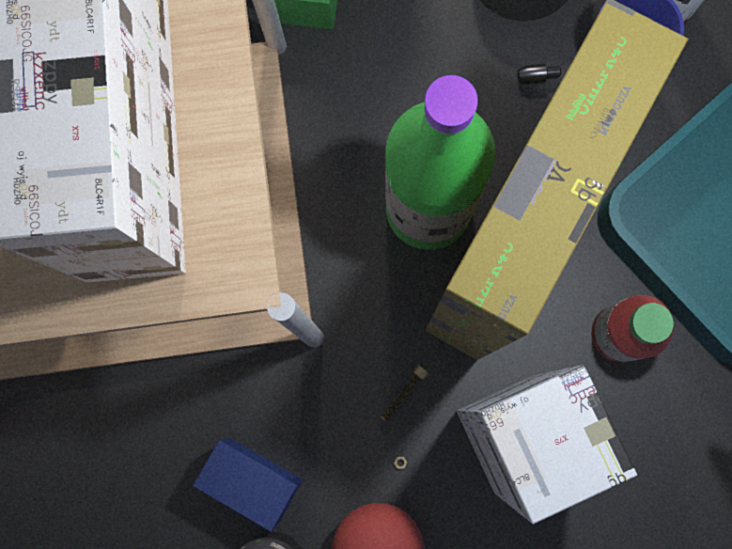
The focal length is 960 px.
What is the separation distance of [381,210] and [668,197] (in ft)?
0.83

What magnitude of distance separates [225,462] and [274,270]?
0.25 m

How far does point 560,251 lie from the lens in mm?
542

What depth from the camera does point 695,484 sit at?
816mm

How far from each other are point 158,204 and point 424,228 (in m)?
0.28

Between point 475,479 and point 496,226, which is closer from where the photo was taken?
point 496,226

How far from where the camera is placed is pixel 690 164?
85.1 centimetres

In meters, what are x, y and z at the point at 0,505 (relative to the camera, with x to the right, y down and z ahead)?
(-0.314, 0.198, 0.826)

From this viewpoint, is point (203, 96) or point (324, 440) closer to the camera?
point (203, 96)

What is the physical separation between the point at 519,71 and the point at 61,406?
497 mm

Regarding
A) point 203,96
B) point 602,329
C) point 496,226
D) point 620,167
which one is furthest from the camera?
point 620,167

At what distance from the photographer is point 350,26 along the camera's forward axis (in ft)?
2.88

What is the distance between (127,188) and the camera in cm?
45.9

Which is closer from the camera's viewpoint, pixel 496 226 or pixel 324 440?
pixel 496 226

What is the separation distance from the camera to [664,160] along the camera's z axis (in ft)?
2.79

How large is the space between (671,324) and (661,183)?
0.17 metres

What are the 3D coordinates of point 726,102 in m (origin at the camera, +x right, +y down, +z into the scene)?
(0.321, -0.152, 0.857)

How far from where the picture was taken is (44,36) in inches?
17.58

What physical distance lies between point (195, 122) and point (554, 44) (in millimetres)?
406

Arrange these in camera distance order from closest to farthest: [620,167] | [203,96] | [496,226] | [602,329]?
[496,226] → [203,96] → [602,329] → [620,167]

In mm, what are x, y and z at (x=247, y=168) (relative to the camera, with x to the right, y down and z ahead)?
(-73, -65, 591)

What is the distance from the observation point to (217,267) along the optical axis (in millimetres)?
583

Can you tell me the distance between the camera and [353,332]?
0.84 metres
